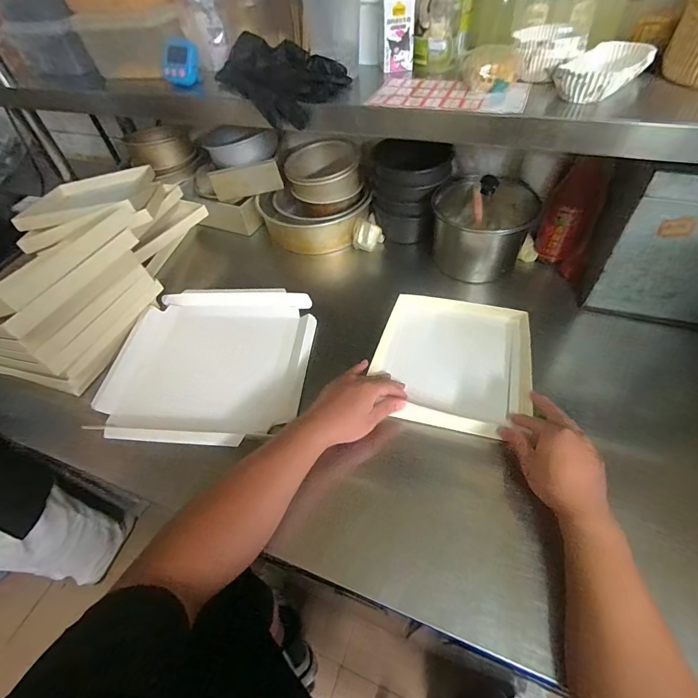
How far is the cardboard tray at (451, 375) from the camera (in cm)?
62.9
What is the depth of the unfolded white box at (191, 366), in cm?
65.9
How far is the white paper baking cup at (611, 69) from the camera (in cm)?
48.2
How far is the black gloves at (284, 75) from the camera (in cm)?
59.6
